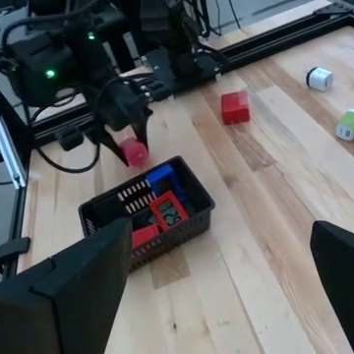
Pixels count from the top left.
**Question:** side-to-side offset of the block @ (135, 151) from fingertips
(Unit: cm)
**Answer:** Left by 10.3 centimeters

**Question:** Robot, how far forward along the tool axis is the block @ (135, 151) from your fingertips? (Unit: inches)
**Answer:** 15.6 inches

